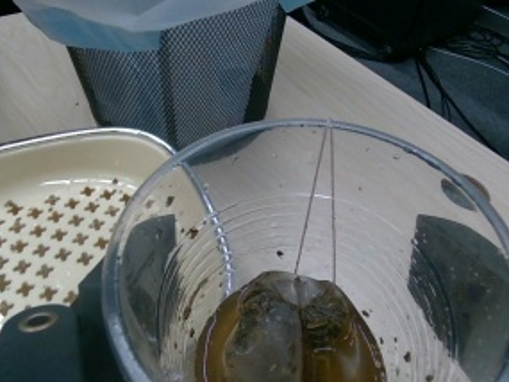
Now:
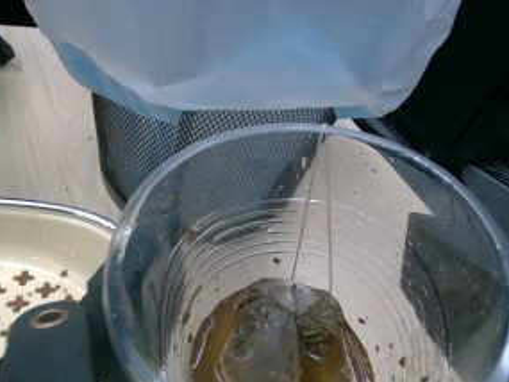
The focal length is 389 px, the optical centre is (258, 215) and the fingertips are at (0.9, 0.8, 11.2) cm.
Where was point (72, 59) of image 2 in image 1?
[52, 21]
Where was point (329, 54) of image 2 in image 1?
out of view
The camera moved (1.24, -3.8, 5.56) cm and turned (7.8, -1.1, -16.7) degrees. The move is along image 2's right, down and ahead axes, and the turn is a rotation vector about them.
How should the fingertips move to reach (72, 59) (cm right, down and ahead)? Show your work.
Match in image 1: (52, 21)
Lens distortion: small
Corrected for the turn = (52, 21) rotated by (-7.8, 1.1, 16.7) degrees = (126, 39)
Shift in x = 126 - 72 = 54 px
Pixels from centre = 126 - 258 = -132 px
Depth = (focal length · move right - pixels from centre · move ahead) / shift = (389 · 1.24 - (-132) · 5.56) / 54 = (482.36 - (-733.92)) / 54 = 1216.28 / 54 = 22.5 cm
Right of the camera ≈ -11.0 cm
Down from the camera ≈ -9.1 cm
From the fingertips = (right, down, depth) - fingertips = (-11.0, -9.1, 22.5) - (0.9, 0.8, 11.2) = (-11.9, -9.9, 11.3) cm
Between the fingers? no
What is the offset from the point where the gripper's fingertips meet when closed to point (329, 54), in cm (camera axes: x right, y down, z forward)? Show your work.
Match in image 1: out of view, so can't triangulate
Depth ≈ 17.4 cm
Right of the camera = (x - centre x) · depth / focal length = (329 - 258) · 17.4 / 389 = 3.2 cm
Down from the camera = (y - centre y) · depth / focal length = (54 - 215) · 17.4 / 389 = -7.2 cm
From the fingertips = (right, down, depth) - fingertips = (3.2, -7.2, 17.4) - (0.9, 0.8, 11.2) = (2.3, -8.0, 6.2) cm
Between the fingers? no
